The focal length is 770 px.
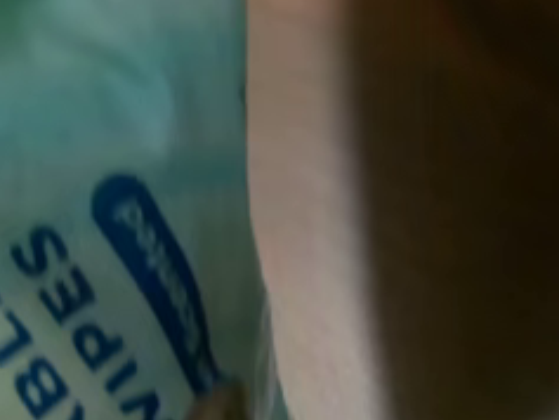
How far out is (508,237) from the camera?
0.091 metres

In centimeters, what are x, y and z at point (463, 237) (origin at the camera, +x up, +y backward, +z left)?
(-0.3, -9.5, -2.1)

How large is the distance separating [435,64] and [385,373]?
0.148 ft

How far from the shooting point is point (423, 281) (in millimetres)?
102

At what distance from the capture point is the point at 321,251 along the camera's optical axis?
11.2cm

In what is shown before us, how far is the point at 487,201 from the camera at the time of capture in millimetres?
91

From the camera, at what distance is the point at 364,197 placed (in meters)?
0.104

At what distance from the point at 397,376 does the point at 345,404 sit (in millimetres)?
14

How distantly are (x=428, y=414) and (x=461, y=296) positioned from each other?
2.1cm

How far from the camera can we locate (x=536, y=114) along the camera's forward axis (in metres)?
0.084

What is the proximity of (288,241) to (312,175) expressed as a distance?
13mm

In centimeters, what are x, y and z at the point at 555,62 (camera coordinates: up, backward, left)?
(1.4, -8.1, -2.6)

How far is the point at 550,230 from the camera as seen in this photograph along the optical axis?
0.286 ft

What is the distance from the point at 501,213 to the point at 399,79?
19mm

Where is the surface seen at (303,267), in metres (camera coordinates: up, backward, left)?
(-0.009, -0.116, -0.003)

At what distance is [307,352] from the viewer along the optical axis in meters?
0.123

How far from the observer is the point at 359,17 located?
0.094m
